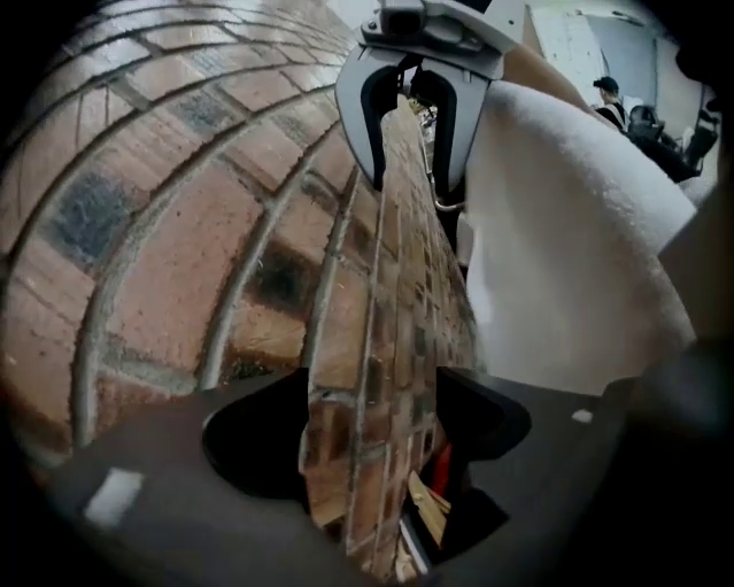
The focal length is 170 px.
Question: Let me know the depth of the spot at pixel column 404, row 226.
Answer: About 32.3 centimetres.

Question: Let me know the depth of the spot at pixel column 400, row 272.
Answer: About 26.2 centimetres.

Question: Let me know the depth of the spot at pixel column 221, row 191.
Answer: About 7.5 centimetres.

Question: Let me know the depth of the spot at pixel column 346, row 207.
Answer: About 17.6 centimetres.

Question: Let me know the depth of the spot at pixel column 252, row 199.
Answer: About 9.2 centimetres.

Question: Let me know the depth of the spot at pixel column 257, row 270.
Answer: About 9.3 centimetres.

